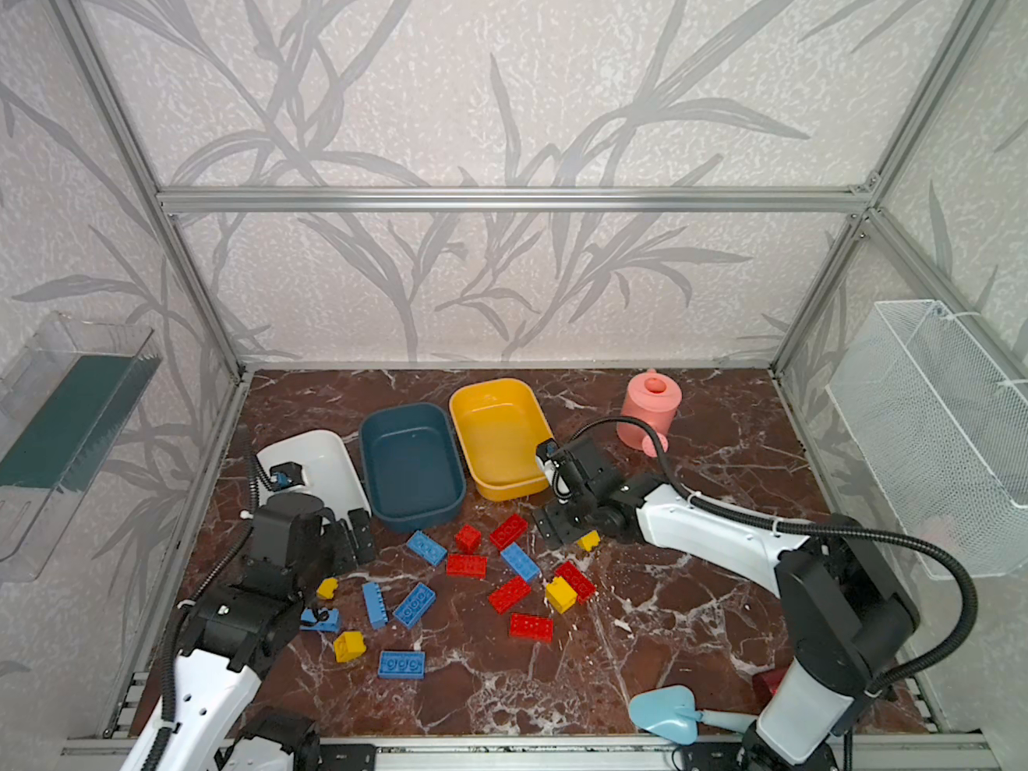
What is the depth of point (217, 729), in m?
0.473
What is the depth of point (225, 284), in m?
1.110
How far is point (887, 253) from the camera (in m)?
0.920
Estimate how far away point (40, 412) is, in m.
0.729
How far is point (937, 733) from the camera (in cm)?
81.6
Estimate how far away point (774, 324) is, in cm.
119.5
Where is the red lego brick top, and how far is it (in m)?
(507, 531), 0.967 m
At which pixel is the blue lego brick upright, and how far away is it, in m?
(372, 593), 0.889 m
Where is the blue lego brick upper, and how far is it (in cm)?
(422, 544), 96.2 cm
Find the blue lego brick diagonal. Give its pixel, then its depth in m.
(415, 604), 0.881 m
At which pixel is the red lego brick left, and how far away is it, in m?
(470, 565), 0.925 m
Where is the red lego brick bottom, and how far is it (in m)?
(530, 627), 0.861 m
